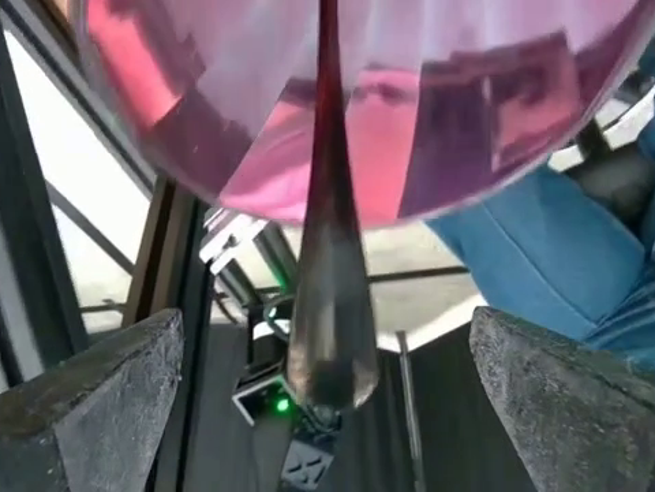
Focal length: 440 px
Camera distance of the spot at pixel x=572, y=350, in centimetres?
8.1 cm
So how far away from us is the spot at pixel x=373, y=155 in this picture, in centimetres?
12.2 cm
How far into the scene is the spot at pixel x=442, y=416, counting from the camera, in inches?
67.0 in
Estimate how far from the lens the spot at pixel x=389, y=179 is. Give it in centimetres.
11.9 cm
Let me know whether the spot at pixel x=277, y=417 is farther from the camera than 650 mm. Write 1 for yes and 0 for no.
0
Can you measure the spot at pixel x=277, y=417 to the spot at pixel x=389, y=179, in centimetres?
30.1 cm
